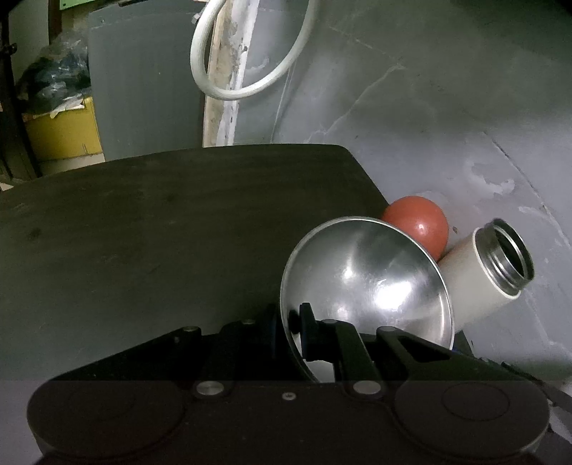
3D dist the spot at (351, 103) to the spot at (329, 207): 17.1 cm
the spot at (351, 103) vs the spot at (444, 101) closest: the spot at (444, 101)
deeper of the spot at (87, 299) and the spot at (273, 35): the spot at (273, 35)
